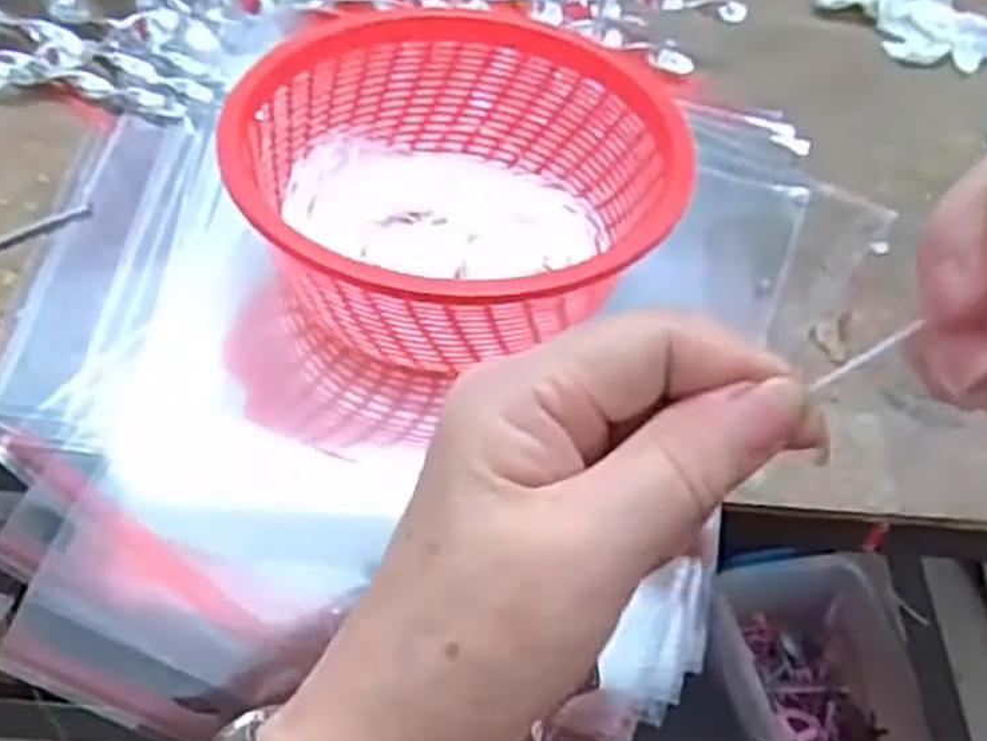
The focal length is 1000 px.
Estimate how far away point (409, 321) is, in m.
0.387
